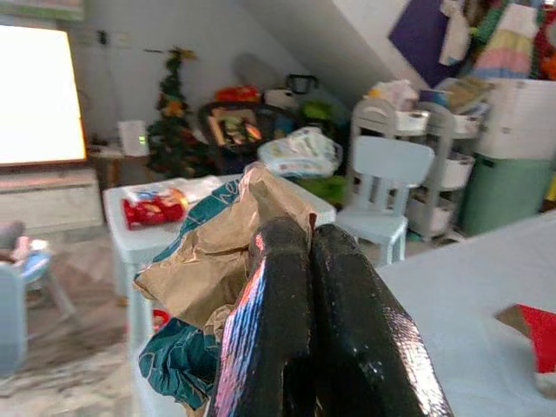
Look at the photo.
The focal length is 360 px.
Measured from the camera, the spot at pixel 188,387 is 10 centimetres away.
The wrapper near 217,251 and the spot at pixel 188,387 sit about 4 centimetres from each other.
distance from the spot at pixel 498,274 to the spot at pixel 103,375 is roughly 111 centimetres
Between the wrapper near 217,251 and the spot at pixel 103,375, the nearer to the camera turns out to be the wrapper near 217,251.
The distance from the camera to the spot at pixel 506,376 is 26 centimetres.
From where the picture was taken, the spot at pixel 498,274 is about 41 centimetres away.
Along the optical axis, the spot at pixel 167,219 is offset behind the spot at pixel 485,360 by 74 centimetres.
In this image, the depth of the spot at pixel 31,274 is roughly 100 centimetres.
